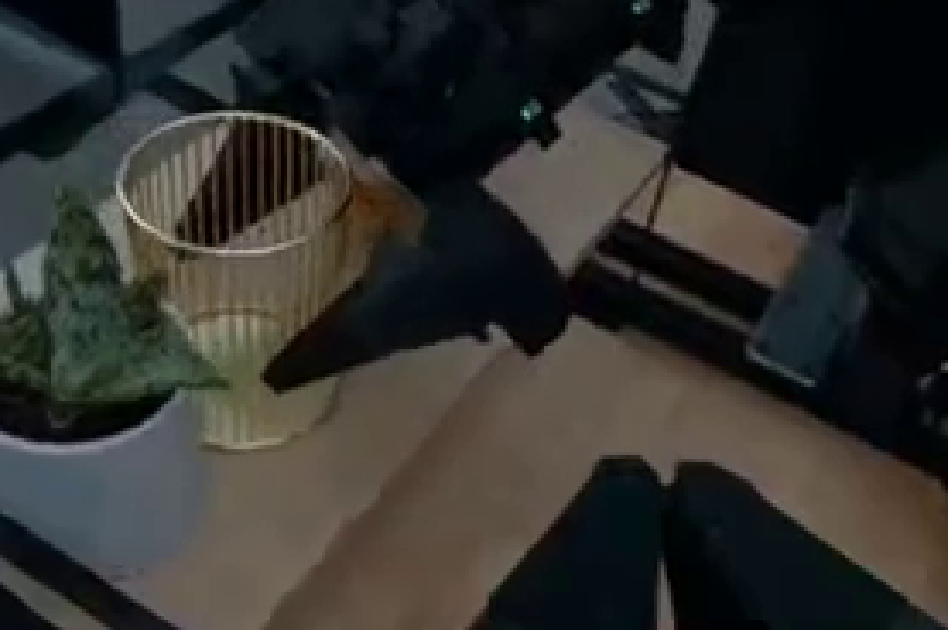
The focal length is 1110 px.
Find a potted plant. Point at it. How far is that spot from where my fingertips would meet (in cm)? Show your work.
Where the fingertips would meet: at (655, 509), depth ≈ 11.0 cm
Potted plant: at (83, 368), depth ≈ 33.6 cm
Ahead = object depth - fingertip depth = 33.6 - 11.0 = 22.6 cm
Right of the fingertips ≈ -15.3 cm
Down from the fingertips ≈ -0.3 cm
Distance = √(ahead² + right² + down²) = √(22.6² + (-15.3)² + (-0.3)²) = 27.3 cm
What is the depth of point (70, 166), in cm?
184.0
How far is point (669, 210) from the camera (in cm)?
81.7
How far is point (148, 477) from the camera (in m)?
0.362
